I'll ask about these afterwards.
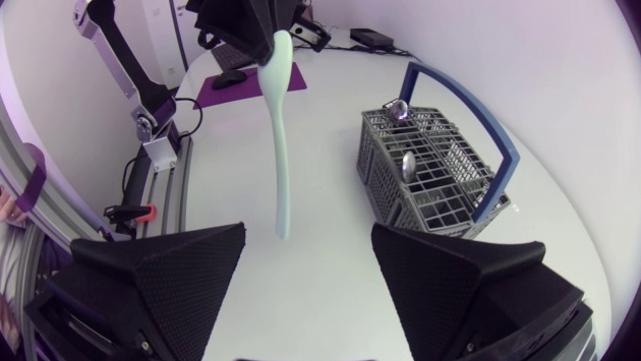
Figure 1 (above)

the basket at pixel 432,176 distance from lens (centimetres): 25.4
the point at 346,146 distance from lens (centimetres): 46.8
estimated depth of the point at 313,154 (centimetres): 45.6
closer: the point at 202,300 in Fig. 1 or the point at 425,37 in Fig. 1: point at 202,300 in Fig. 1
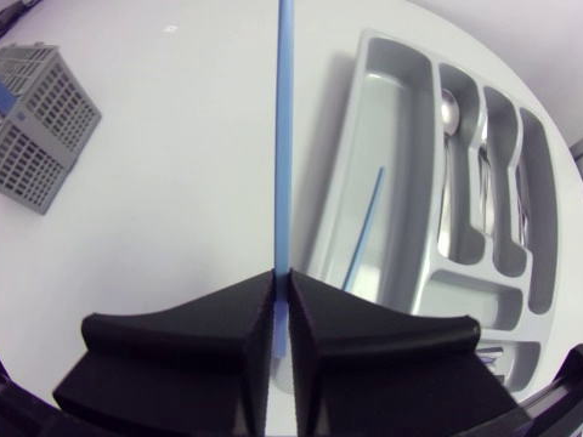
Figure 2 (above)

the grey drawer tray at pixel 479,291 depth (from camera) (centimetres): 21.3
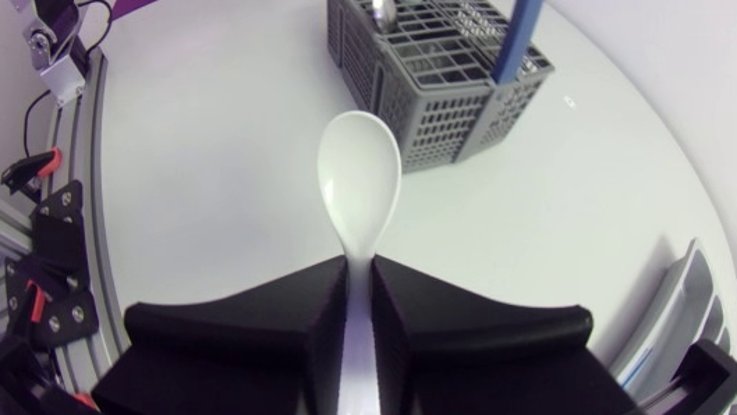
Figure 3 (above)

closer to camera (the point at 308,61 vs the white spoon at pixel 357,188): white spoon at pixel 357,188
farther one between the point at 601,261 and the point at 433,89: point at 601,261
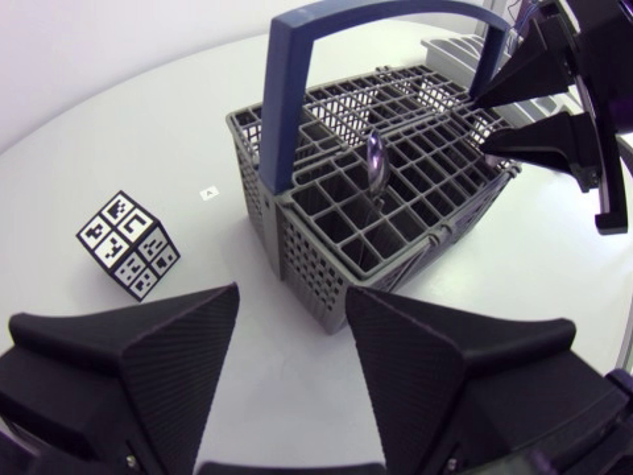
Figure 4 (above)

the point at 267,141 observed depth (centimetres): 13.2
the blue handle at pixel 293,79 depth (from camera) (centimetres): 10.2
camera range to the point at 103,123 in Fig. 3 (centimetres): 30.1
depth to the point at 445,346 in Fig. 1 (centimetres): 4.7
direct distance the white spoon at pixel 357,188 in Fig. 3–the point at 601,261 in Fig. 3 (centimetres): 32.5
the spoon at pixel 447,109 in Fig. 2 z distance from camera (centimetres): 26.3
